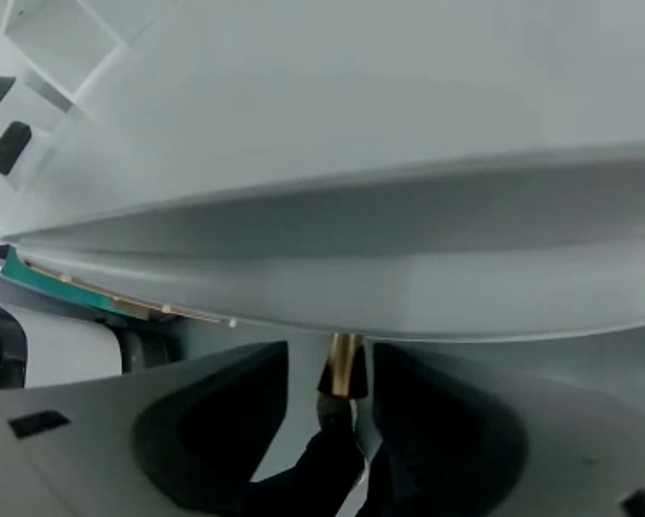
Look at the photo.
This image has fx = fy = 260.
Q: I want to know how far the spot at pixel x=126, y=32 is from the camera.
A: Approximately 28.7 centimeters.
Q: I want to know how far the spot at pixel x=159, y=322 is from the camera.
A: Approximately 96.6 centimeters.
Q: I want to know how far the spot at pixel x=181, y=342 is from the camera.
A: Approximately 93.3 centimeters.
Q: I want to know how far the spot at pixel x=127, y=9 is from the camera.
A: Approximately 27.2 centimeters.
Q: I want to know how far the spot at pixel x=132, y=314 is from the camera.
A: Approximately 81.3 centimeters.
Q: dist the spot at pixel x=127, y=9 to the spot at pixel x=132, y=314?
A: Approximately 89.1 centimeters.
